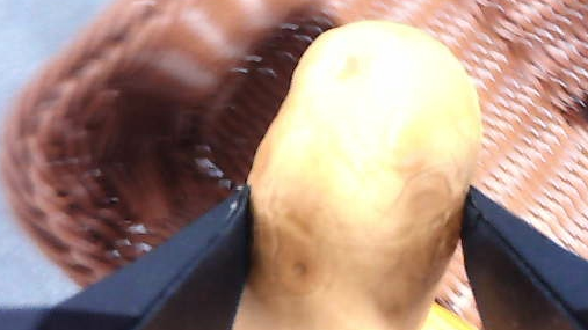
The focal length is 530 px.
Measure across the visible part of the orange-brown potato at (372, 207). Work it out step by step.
True size ~ 5.0 cm
Opposite edges: (250, 178), (460, 228)
Size in the image = sqrt((460 - 250)**2 + (228 - 178)**2) = 216 px
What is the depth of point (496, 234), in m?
0.115
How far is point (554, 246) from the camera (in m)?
0.100
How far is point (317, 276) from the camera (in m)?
0.114
